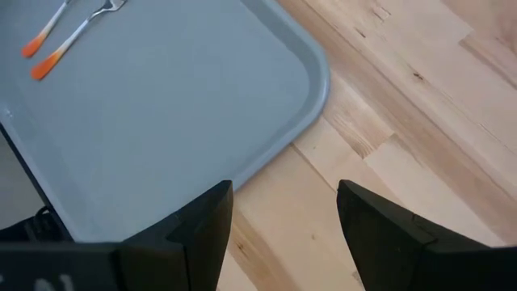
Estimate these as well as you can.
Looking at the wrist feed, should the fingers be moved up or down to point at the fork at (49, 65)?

up

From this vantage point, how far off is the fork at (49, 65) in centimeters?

35.2 centimetres

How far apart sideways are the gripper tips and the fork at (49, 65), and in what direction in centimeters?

left: 30.0 centimetres

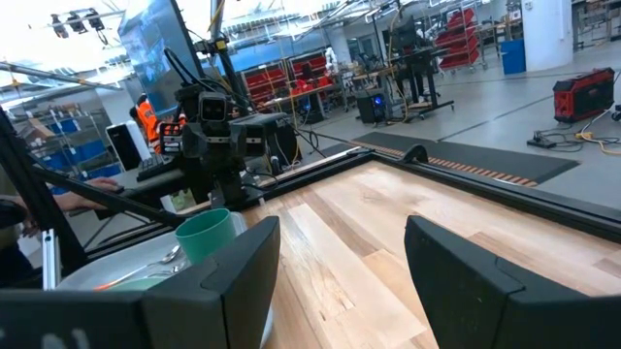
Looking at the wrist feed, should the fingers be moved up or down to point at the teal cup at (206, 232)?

down

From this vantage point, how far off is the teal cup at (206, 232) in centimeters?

41.1 centimetres

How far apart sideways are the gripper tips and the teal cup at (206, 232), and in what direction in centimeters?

left: 15.2 centimetres

